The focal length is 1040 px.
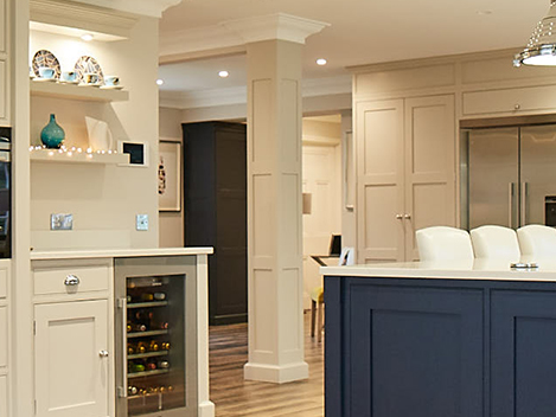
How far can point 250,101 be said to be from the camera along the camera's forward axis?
23.9 feet

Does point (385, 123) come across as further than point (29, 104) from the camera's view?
Yes

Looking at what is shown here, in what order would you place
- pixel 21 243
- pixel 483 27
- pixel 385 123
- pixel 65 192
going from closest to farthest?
pixel 21 243 → pixel 65 192 → pixel 483 27 → pixel 385 123

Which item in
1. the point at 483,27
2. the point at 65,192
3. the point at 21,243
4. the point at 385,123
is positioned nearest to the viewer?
the point at 21,243

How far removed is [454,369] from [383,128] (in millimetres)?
5497

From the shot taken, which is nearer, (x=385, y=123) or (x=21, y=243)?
(x=21, y=243)

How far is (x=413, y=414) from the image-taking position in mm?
3738

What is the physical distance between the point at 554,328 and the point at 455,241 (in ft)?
2.49

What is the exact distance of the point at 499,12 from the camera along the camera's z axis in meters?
6.94

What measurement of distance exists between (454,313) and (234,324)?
7.91 meters

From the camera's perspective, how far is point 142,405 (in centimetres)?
545

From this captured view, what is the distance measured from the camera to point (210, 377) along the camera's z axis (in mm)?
7519

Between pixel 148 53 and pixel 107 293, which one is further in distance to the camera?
pixel 148 53

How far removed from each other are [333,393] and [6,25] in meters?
2.32

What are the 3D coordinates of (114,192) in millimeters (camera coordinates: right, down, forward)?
(-947, -92, 5968)

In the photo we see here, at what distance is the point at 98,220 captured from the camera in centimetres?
587

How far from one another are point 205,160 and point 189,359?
19.3ft

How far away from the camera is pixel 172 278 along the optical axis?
18.4 ft

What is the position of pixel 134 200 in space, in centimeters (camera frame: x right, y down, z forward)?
(-85, -4, 608)

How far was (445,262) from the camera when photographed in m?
3.94

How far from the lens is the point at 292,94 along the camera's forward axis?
7.26 metres

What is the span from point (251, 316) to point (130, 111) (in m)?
1.94

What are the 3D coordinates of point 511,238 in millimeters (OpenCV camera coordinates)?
(1096, 143, 4907)
